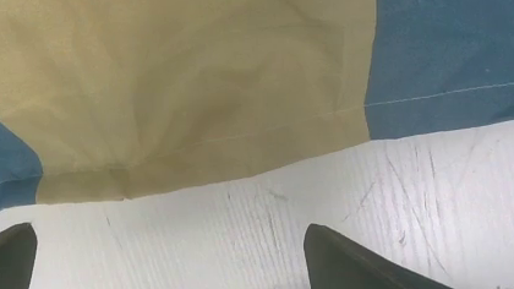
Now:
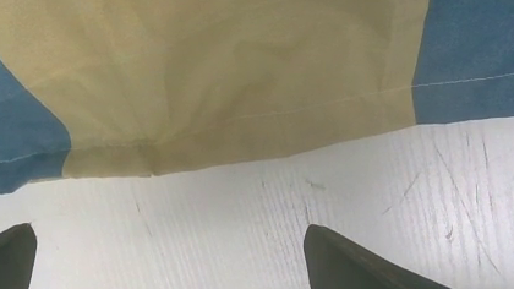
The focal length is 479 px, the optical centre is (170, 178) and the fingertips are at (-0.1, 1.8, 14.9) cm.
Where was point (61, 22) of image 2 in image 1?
[32, 53]
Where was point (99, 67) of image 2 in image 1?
[69, 97]
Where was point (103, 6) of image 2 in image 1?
[71, 40]
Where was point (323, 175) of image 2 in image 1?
[285, 187]
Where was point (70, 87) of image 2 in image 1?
[41, 116]
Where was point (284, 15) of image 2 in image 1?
[246, 41]
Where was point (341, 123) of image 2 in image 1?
[301, 142]
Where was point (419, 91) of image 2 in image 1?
[371, 109]
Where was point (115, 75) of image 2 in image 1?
[85, 104]
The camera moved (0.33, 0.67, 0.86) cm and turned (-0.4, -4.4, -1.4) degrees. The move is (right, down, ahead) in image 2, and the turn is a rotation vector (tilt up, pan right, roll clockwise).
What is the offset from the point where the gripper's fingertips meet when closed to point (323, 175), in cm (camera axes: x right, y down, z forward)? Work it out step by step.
Match in image 1: (285, 187)
Lens distortion: small
With the camera's turn undone = (285, 187) rotated by (0.4, 4.4, 1.4) degrees = (324, 187)
Disparity in y = 187 - 175 = 12 px
Pixels from centre = 187 - 178 = 9 px
Depth = (focal length * move down - pixels from centre * move ahead) / disparity = (479 * 0.67 - 9 * 0.86) / 12 = (320.93 - 7.74) / 12 = 313.19 / 12 = 26.1 cm
Right of the camera = (x - centre x) * depth / focal length = (323 - 170) * 26.1 / 479 = 8.3 cm
Down from the camera = (y - centre y) * depth / focal length = (175 - 178) * 26.1 / 479 = -0.2 cm
From the fingertips = (right, down, depth) - fingertips = (8.3, -0.2, 26.1) - (-0.1, 1.8, 14.9) = (8.4, -2.0, 11.2) cm
Between the fingers? no
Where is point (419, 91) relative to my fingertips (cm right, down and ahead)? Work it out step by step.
Match in image 1: (371, 109)
Lens distortion: small
With the camera's turn undone = (371, 109) rotated by (0.4, 4.4, 1.4) degrees = (418, 109)
Disparity in y = 109 - 91 = 18 px
Pixels from centre = 109 - 178 = -69 px
Depth = (focal length * move down - pixels from centre * move ahead) / disparity = (479 * 0.67 - (-69) * 0.86) / 18 = (320.93 - (-59.34)) / 18 = 380.27 / 18 = 21.1 cm
Right of the camera = (x - centre x) * depth / focal length = (419 - 170) * 21.1 / 479 = 11.0 cm
Down from the camera = (y - centre y) * depth / focal length = (91 - 178) * 21.1 / 479 = -3.8 cm
From the fingertips = (right, down, depth) - fingertips = (11.0, -3.8, 21.1) - (-0.1, 1.8, 14.9) = (11.1, -5.6, 6.2) cm
Between the fingers? no
